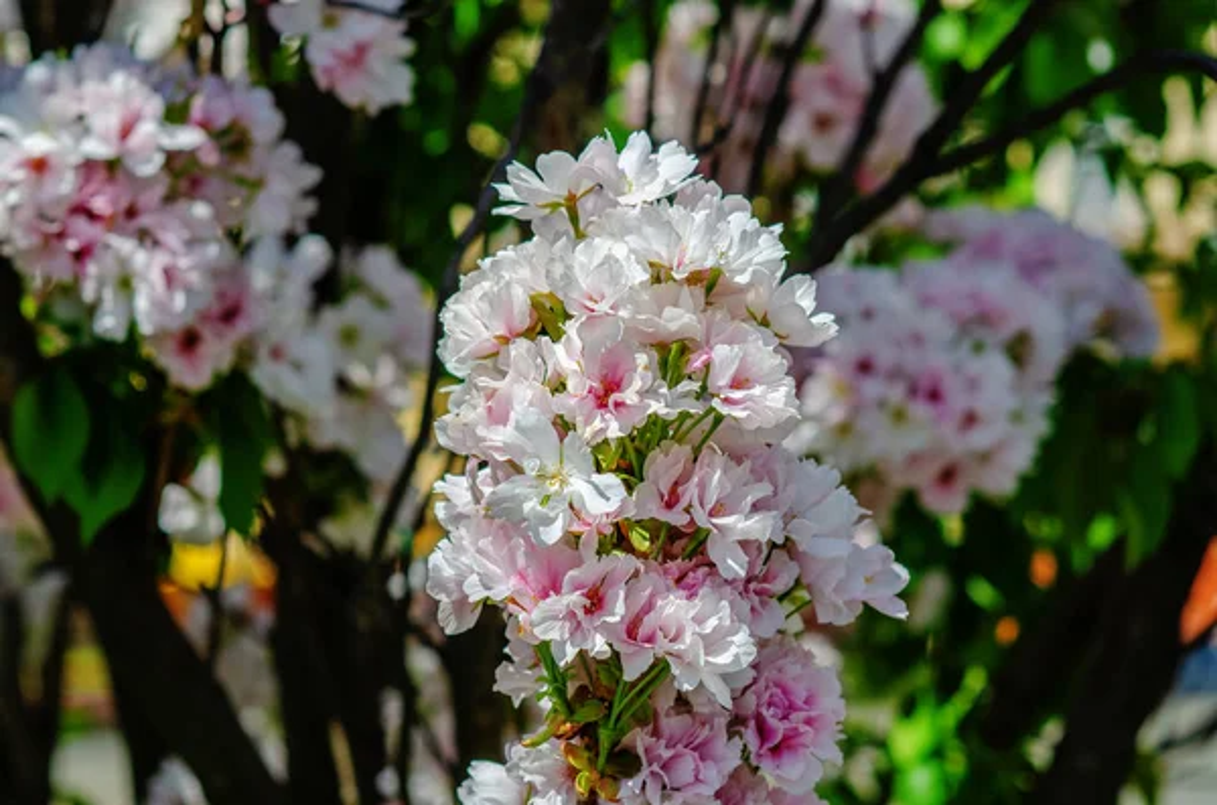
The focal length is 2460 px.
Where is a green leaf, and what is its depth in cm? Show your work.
Location: (240, 453)
Opposite edges: (240, 532), (242, 380)
Size in pixels = √((242 - 240)² + (532 - 380)²) = 152 px
Real size ≈ 7.1 cm
Depth = focal length · real size / size in pixels = 2460 · 7.1 / 152 = 114.9 cm
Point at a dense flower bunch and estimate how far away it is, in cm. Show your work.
Location: (960, 359)
Opposite edges: (814, 453), (1114, 254)
Size in pixels = √((1114 - 814)² + (453 - 254)²) = 360 px
Real size ≈ 19.1 cm
Depth = focal length · real size / size in pixels = 2460 · 19.1 / 360 = 130.5 cm
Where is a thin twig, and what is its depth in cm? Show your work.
Location: (216, 607)
Opposite edges: (211, 670), (226, 534)
Size in pixels = √((226 - 211)² + (670 - 534)²) = 137 px
Real size ≈ 7.0 cm
Depth = focal length · real size / size in pixels = 2460 · 7.0 / 137 = 125.7 cm
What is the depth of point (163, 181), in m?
1.113
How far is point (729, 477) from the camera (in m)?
0.826
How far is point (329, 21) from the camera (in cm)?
115.0
